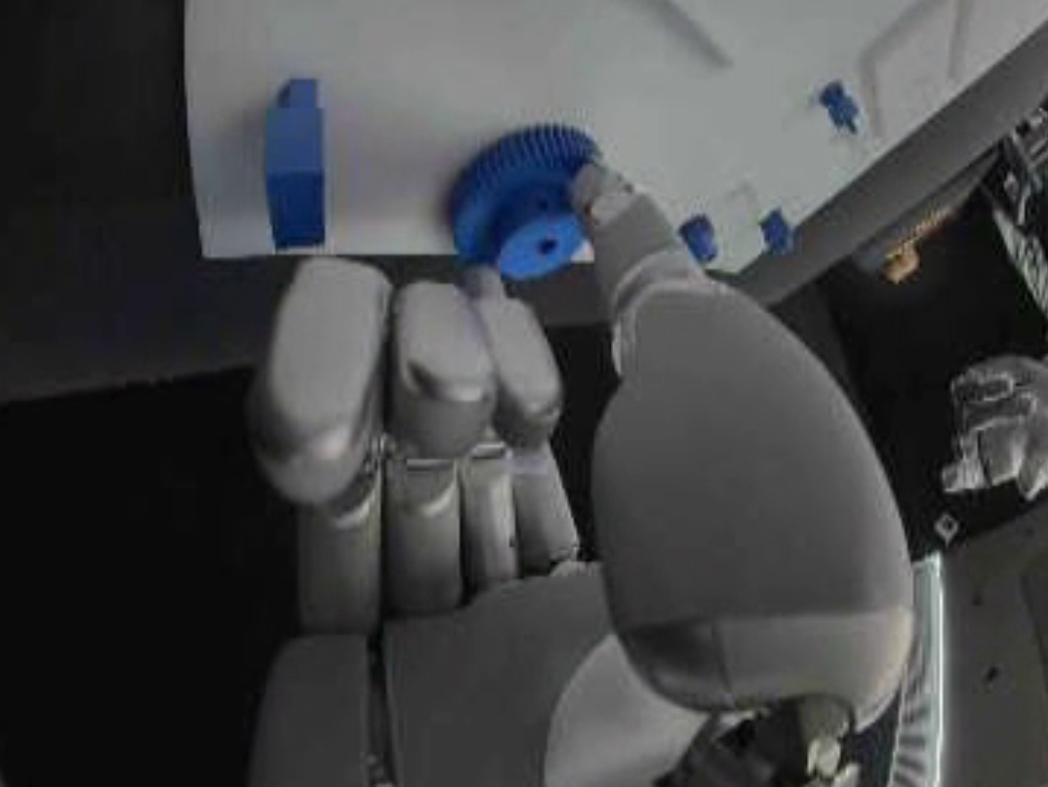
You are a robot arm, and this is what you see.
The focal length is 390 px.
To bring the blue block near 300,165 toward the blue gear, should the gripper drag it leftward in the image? no
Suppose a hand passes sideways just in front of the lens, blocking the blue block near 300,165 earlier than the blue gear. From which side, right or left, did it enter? left
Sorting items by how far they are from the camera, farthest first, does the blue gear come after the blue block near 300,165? no
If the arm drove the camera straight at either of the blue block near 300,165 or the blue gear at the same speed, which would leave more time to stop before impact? the blue gear
